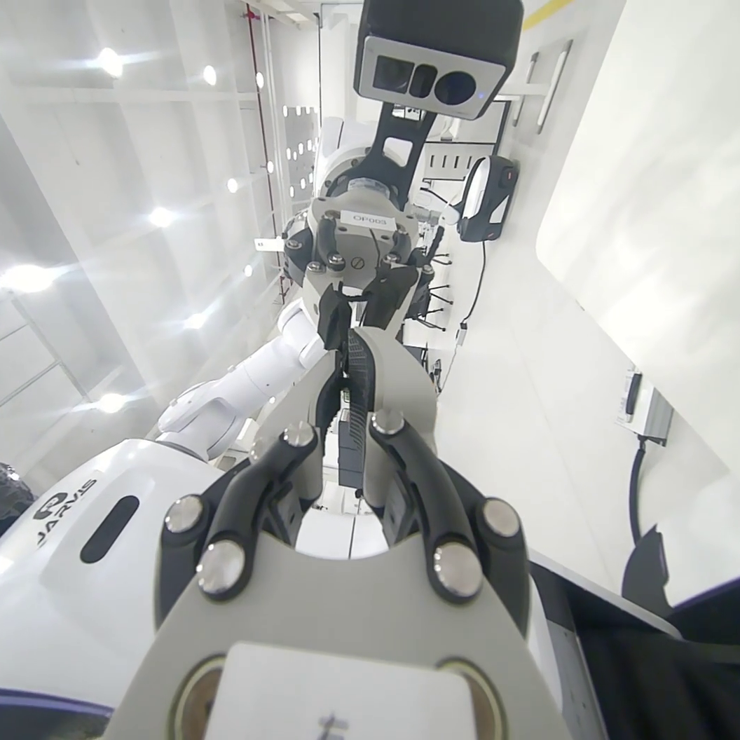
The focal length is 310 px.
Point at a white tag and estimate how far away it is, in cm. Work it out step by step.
Location: (272, 692)
Edges: (218, 691), (469, 691)
Span in the image = 469 - 218 = 251 px
Real span: about 3.6 cm
Depth = focal length * real span / span in the image = 310 * 3.6 / 251 = 4.4 cm
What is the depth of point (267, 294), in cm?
738.6
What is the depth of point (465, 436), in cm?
313.1
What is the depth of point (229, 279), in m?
6.118
